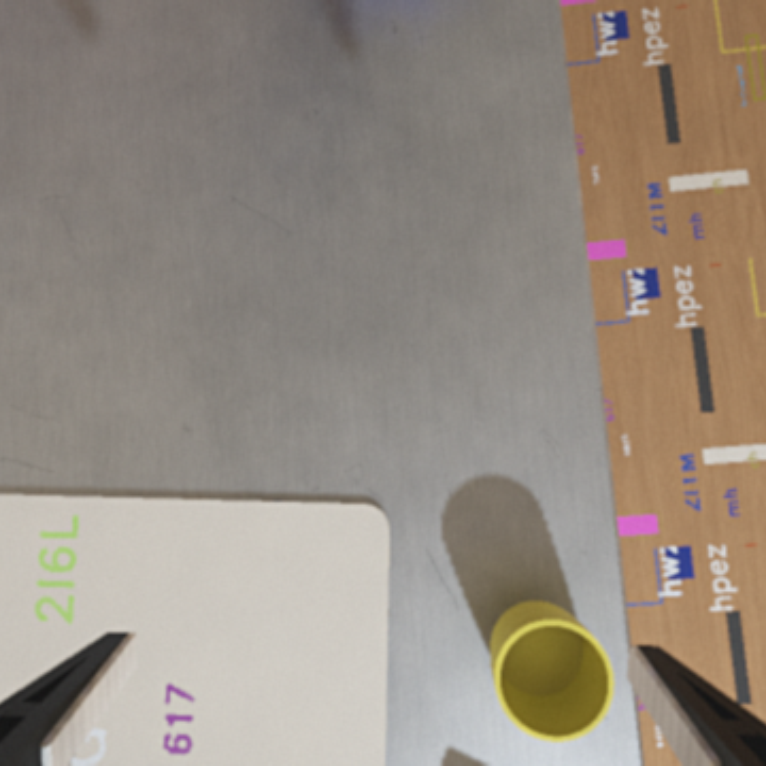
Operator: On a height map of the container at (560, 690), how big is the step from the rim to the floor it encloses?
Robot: 24 millimetres
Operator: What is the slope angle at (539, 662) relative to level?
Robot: 0°
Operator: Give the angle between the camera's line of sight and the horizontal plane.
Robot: 84°
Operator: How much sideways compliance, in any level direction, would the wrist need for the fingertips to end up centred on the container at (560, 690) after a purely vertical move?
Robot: 58 millimetres
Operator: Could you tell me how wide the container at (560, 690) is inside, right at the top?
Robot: 32 millimetres
